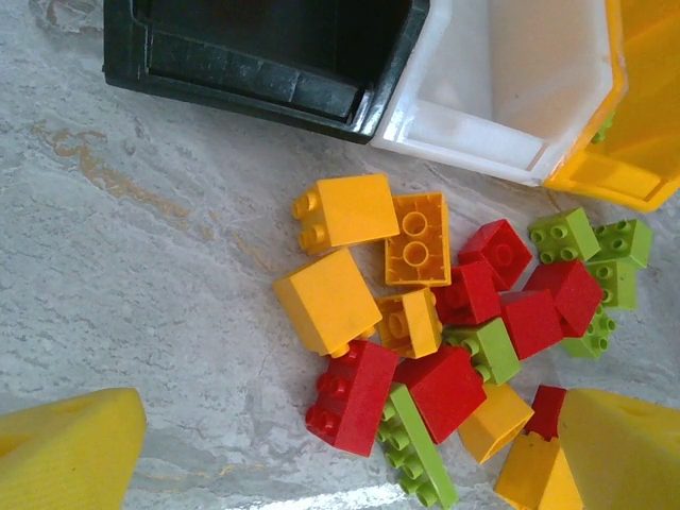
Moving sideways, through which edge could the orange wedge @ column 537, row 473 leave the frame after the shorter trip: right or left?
right
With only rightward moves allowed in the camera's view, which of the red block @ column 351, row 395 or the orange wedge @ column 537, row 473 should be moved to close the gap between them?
the red block
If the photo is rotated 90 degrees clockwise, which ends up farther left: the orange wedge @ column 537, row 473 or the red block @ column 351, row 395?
the orange wedge
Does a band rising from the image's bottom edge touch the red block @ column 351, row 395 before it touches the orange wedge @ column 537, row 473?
no
